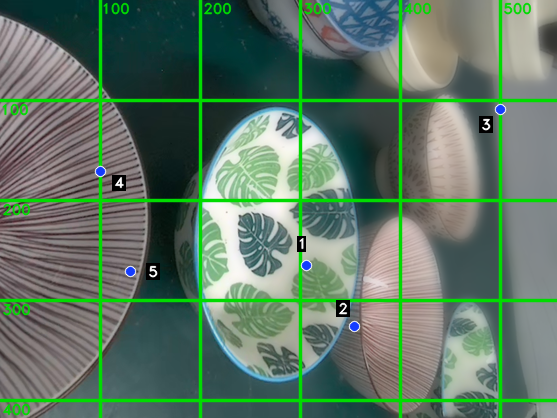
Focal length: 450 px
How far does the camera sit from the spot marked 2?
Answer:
26.0 cm
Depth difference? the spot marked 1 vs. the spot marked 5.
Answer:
11.7 cm
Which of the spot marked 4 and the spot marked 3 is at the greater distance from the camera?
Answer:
The spot marked 3
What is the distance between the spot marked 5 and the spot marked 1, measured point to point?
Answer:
13.5 cm
